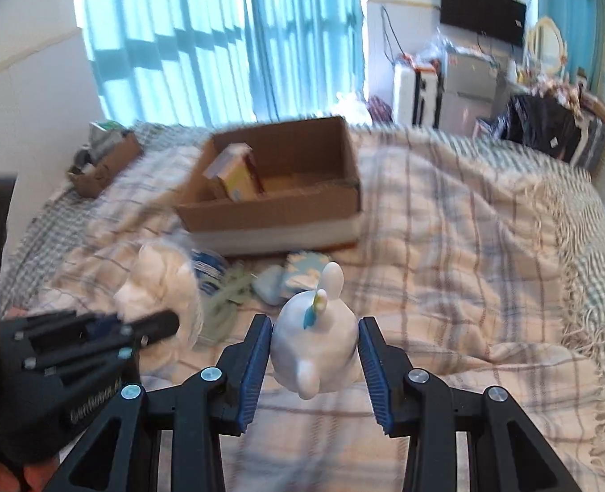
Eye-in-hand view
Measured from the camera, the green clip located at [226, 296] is 0.309 metres away.
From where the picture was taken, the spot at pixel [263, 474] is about 0.127 metres away.
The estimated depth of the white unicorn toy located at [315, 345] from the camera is 0.100 metres.
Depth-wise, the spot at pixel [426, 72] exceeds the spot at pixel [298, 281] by 1.078 metres.
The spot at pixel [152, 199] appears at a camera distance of 0.428 metres.
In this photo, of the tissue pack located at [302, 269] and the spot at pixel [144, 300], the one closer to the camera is the spot at pixel [144, 300].
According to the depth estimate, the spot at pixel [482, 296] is 0.264 metres from the camera.
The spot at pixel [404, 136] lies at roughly 0.462 metres from the camera.
